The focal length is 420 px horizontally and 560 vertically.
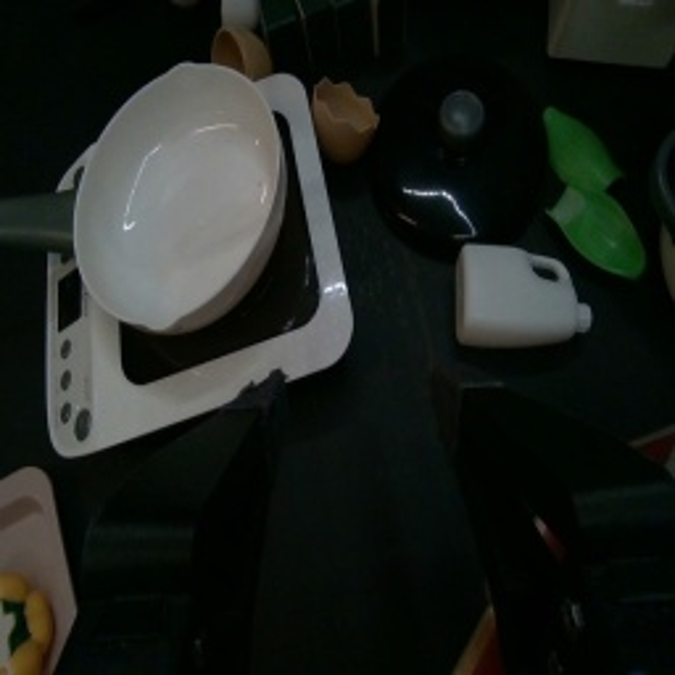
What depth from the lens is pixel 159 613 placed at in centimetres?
6.9

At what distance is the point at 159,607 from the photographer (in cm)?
6.9

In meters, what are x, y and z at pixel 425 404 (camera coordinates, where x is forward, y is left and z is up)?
(0.249, -0.052, -0.031)

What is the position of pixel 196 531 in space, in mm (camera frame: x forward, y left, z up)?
(71, 25, -25)

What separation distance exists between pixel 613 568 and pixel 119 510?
8.7 centimetres

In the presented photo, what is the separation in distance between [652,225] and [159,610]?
31.1cm

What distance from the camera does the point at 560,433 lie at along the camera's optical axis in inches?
3.54

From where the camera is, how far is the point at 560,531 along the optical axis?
0.076m

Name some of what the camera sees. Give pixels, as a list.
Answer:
- white bottle [518,296]
- white pan [185,185]

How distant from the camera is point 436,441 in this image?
243mm

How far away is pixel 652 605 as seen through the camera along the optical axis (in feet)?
0.217

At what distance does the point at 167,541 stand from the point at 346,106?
0.272 metres

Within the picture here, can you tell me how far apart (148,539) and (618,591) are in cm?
7.9

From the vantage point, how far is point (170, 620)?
6.8cm

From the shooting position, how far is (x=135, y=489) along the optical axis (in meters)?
0.080

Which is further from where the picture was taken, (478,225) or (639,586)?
(478,225)

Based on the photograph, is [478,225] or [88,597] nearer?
[88,597]
